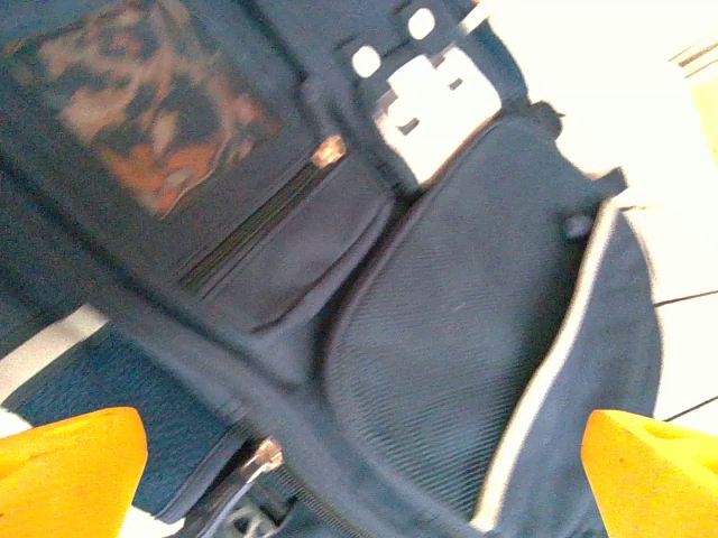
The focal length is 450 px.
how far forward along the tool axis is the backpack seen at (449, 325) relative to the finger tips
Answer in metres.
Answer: 0.11
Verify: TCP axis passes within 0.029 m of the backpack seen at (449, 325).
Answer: no
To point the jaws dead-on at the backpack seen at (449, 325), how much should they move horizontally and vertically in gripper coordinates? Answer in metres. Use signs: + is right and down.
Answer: 0.04, 0.05
